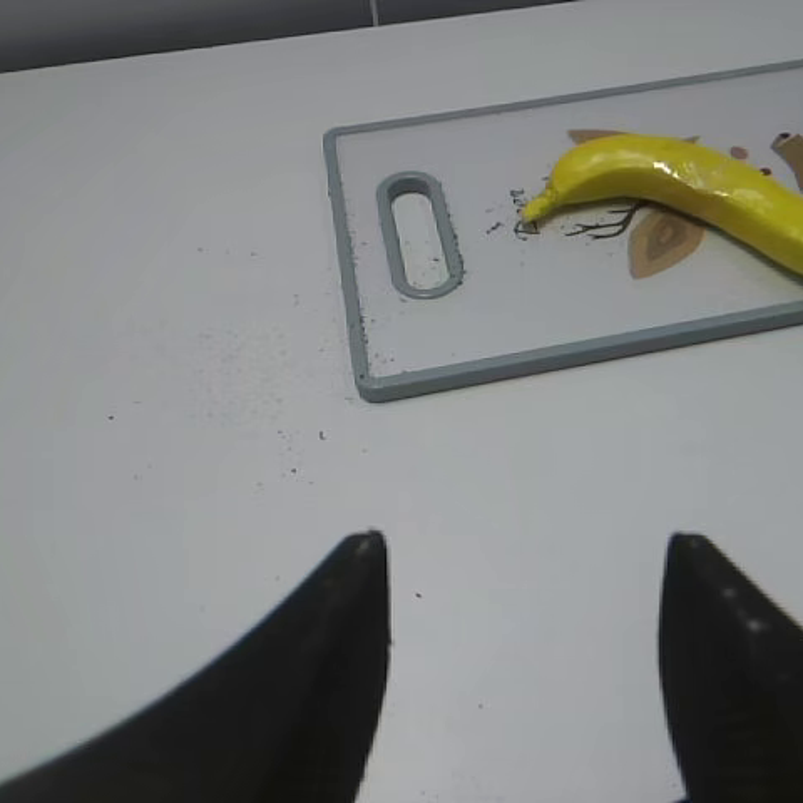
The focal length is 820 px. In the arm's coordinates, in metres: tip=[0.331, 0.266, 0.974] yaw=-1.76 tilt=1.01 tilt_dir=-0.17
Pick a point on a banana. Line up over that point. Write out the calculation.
Banana: pixel (708, 188)
Where the gripper would land: below the picture
Offset right in the picture ≈ 0.095 m
Offset up in the picture ≈ 0.302 m
Picture right, in the arm's axes = (cos(yaw), sin(yaw)) = (cos(-1.76), sin(-1.76)) = (-0.188, -0.982)
Picture up, in the arm's axes = (-sin(yaw), cos(yaw)) = (0.982, -0.188)
Move = offset right × picture right + offset up × picture up = 0.095 × (-0.188, -0.982) + 0.302 × (0.982, -0.188) = (0.279, -0.150) m
Goal = tip + move = (0.331, 0.266) + (0.279, -0.150) = (0.610, 0.116) m
Distance to move = √(0.279² + (-0.150)²) = 0.317 m
Lined up before the move (within 0.02 m)? 0.317 ≥ 0.02, so no
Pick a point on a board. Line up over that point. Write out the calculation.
Board: pixel (472, 335)
Where the gripper would land: below the picture
Offset right in the picture ≈ -0.030 m
Offset up in the picture ≈ 0.224 m
Picture right, in the arm's axes = (cos(yaw), sin(yaw)) = (cos(-1.76), sin(-1.76)) = (-0.188, -0.982)
Picture up, in the arm's axes = (-sin(yaw), cos(yaw)) = (0.982, -0.188)
Move = offset right × picture right + offset up × picture up = -0.030 × (-0.188, -0.982) + 0.224 × (0.982, -0.188) = (0.226, -0.013) m
Goal = tip + move = (0.331, 0.266) + (0.226, -0.013) = (0.557, 0.253) m
Distance to move = √(0.226² + (-0.013)²) = 0.226 m
Lined up before the move (within 0.02 m)? 0.226 ≥ 0.02, so no
